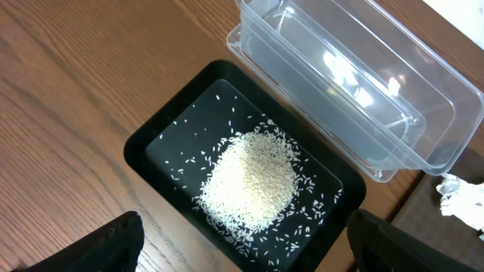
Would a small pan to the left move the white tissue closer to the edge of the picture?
yes
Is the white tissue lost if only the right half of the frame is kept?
no
